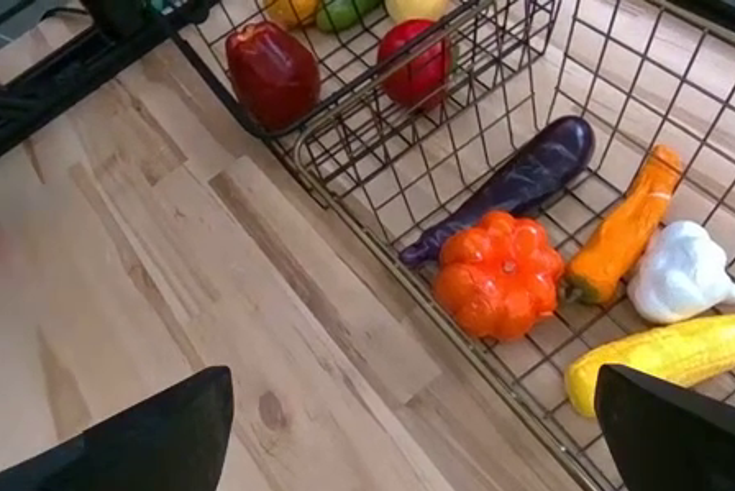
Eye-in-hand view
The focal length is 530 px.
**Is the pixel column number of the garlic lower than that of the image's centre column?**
No

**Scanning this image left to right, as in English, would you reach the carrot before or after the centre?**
After

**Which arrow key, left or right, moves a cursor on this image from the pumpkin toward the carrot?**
Right

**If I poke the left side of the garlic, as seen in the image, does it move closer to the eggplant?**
No

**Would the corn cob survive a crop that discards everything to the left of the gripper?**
Yes

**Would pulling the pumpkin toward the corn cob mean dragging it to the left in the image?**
No

